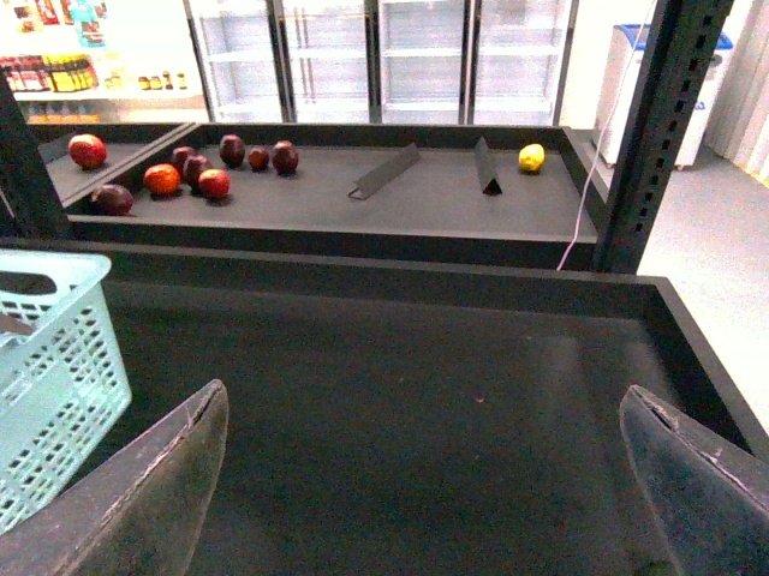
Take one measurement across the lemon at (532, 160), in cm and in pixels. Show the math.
Real span ≈ 8.2 cm
Edge pixels: (532, 144), (532, 174)
Span in the image = 174 - 144 = 30 px
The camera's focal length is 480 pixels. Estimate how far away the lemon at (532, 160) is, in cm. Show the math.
Distance from the camera = focal length * real span / span in the image = 480 * 8.2 / 30 = 131.2 cm
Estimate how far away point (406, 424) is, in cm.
60.5
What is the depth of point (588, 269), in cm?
84.9
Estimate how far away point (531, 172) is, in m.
1.312
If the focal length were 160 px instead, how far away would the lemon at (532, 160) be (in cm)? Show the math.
Distance from the camera = focal length * real span / span in the image = 160 * 8.2 / 30 = 43.7 cm
